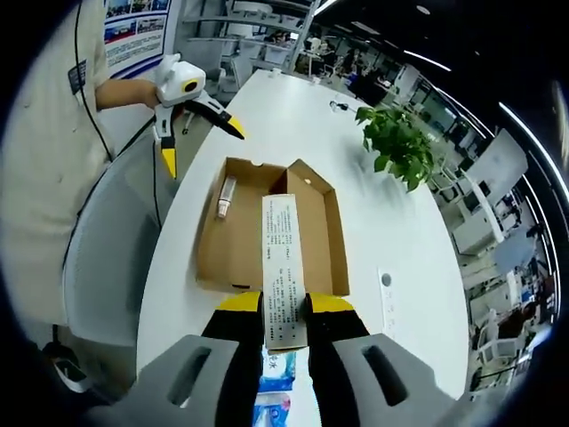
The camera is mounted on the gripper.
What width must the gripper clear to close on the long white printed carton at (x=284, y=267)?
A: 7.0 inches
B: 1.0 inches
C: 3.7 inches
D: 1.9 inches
B
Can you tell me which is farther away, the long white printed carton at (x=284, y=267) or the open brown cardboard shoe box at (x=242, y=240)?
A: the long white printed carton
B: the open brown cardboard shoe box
B
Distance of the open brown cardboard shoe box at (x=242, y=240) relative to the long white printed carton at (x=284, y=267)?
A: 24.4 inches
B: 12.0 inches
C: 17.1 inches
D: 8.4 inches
B
